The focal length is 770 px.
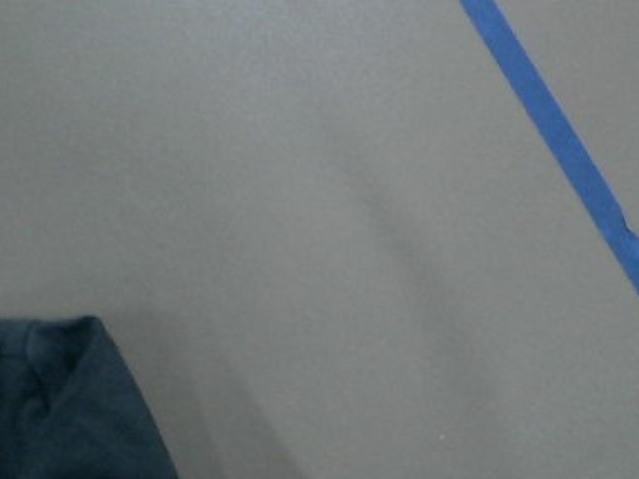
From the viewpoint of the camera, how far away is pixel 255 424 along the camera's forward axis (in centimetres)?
24.5

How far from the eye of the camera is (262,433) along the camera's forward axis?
0.802 ft

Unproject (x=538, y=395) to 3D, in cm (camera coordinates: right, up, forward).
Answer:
(6.9, -4.9, 24.5)

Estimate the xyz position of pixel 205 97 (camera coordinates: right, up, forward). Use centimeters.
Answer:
(-3.7, 4.7, 25.0)

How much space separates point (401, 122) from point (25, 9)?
0.424 ft

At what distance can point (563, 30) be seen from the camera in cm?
25.1

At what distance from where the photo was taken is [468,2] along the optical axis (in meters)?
0.25

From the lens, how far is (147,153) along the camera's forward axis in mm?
249

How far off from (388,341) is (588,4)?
0.13 m

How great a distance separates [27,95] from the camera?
0.820 feet

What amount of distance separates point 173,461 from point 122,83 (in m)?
0.12

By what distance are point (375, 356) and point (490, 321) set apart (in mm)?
38

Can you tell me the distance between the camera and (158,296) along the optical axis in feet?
0.81

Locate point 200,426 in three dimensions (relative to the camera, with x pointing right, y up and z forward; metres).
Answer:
(-0.037, -0.059, 0.245)

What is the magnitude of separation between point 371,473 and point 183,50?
0.487ft

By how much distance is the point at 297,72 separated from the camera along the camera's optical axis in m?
0.25

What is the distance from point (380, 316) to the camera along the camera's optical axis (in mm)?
246
